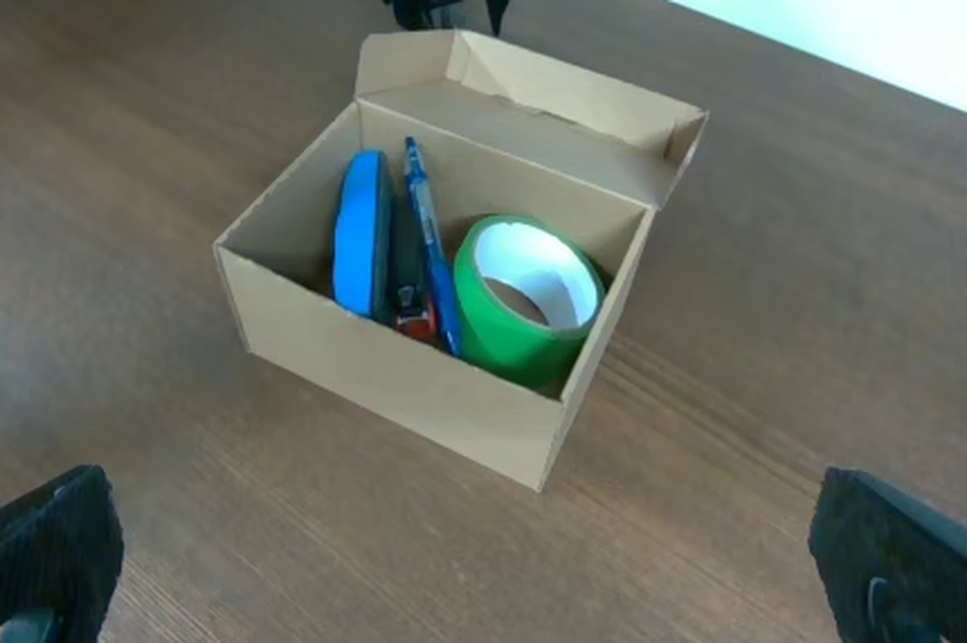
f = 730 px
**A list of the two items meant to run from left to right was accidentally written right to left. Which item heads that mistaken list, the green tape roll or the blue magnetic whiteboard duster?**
the green tape roll

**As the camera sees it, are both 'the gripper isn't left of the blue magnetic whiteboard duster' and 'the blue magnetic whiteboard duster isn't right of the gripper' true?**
yes

